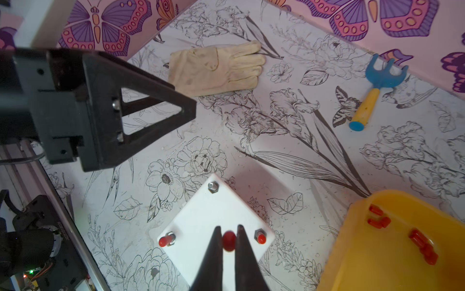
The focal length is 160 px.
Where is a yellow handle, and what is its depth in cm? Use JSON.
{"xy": [362, 115], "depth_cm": 31.7}
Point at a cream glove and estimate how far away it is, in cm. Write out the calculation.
Location: (210, 70)
Endpoints: (168, 76), (264, 62)
Span in the image = sqrt((264 - 168)^2 + (76 - 62)^2) = 97 px
Actual span: about 24.0 cm
Distance from the camera = focal length * actual span / span in the image = 160 * 24.0 / 97 = 39.6 cm
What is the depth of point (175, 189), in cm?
33.5
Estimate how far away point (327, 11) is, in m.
0.42
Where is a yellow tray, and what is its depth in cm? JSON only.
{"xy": [376, 260], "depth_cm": 26.3}
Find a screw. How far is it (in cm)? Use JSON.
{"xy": [213, 186], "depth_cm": 21.8}
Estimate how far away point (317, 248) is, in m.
0.28
